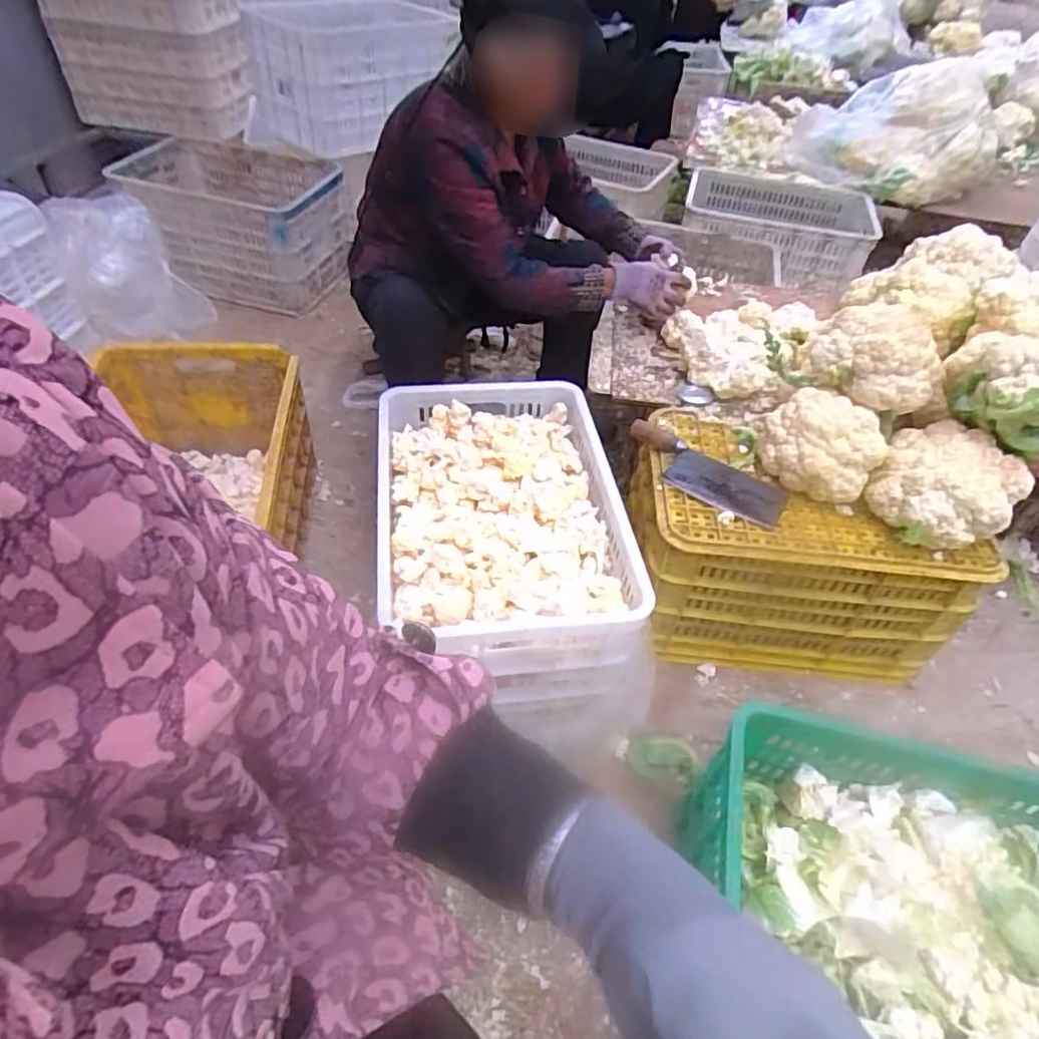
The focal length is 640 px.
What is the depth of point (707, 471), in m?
0.989
